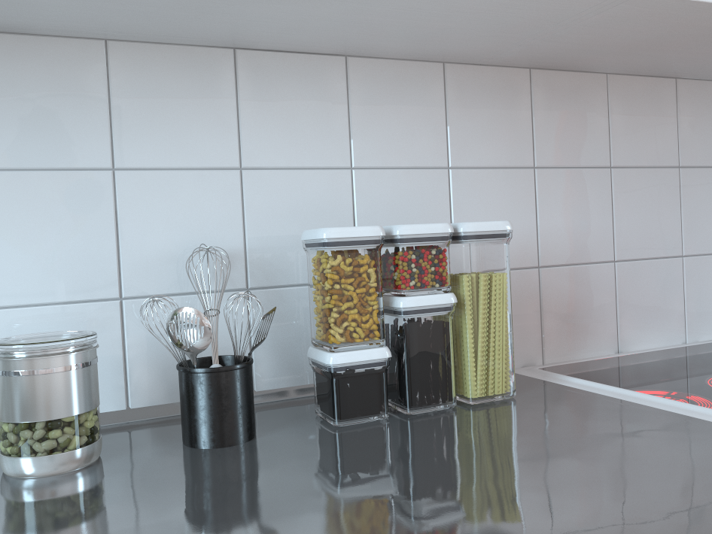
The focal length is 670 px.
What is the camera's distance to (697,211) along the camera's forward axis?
1427 mm

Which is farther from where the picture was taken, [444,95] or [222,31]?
[444,95]

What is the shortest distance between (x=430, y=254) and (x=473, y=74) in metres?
0.44

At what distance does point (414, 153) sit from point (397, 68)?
14 centimetres

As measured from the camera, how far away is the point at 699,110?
1.43 meters

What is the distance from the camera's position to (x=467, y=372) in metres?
0.96

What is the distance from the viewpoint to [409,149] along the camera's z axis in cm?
114

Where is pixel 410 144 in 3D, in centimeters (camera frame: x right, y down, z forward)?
(9, -21, 114)

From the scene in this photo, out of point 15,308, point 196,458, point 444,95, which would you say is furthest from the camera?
point 444,95

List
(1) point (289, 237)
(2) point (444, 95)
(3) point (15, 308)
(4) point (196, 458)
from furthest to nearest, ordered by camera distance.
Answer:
(2) point (444, 95), (1) point (289, 237), (3) point (15, 308), (4) point (196, 458)

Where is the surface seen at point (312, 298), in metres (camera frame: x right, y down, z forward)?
(-0.06, 0.04, 0.91)

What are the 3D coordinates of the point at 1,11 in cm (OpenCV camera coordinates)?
(-44, -32, 82)

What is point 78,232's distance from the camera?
0.93 metres

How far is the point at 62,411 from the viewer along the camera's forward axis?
729 mm

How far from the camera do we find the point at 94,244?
0.94m

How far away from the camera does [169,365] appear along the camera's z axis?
0.98 m

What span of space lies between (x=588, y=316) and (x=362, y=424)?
629 mm

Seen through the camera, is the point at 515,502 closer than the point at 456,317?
Yes

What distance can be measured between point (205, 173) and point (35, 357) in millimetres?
392

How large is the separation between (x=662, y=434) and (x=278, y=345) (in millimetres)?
552

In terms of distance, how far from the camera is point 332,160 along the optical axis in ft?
3.56

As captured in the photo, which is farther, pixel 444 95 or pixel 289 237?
pixel 444 95

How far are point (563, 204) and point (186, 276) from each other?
72cm
